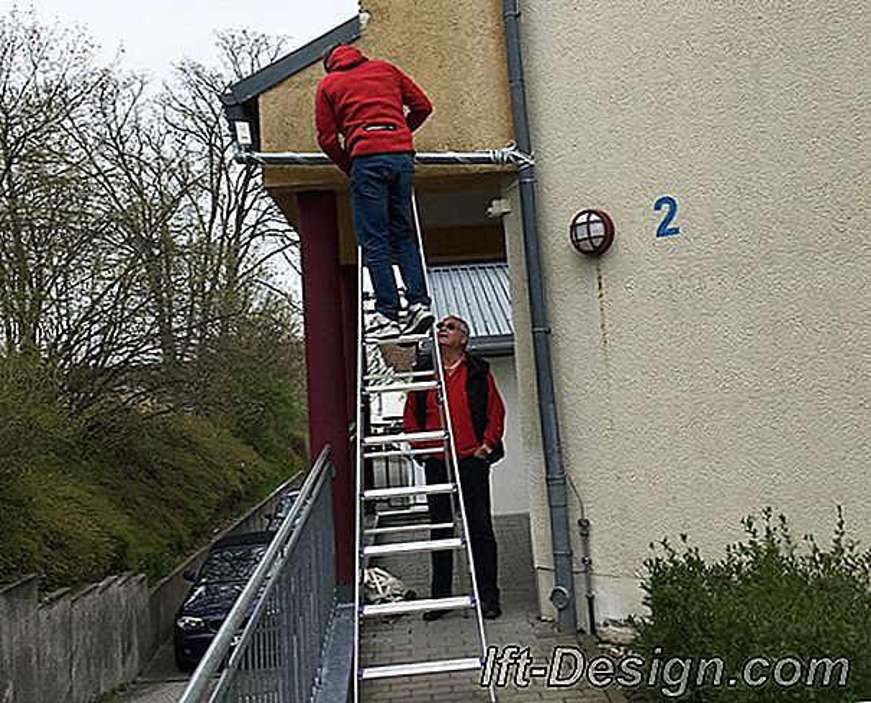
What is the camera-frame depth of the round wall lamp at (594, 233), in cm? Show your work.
Edges: (591, 208), (591, 257)
Actual size across the line of sight ≈ 29.4 cm
Size in pixels = 257 − 208 = 49 px
Focal length ≈ 1120 px
Distance = focal length × actual size / size in pixels = 1120 × 29.4 / 49 = 672.0 cm
